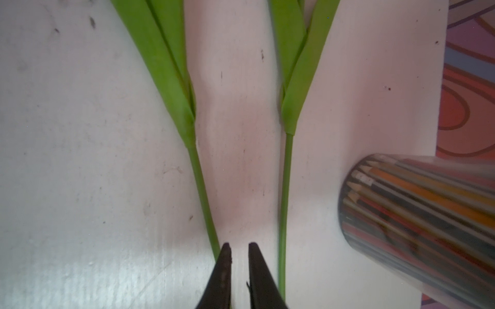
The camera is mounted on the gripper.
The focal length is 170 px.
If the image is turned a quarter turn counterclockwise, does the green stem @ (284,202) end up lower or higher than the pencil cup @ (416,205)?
Lower
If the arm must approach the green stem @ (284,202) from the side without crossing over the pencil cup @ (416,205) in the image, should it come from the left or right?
Left
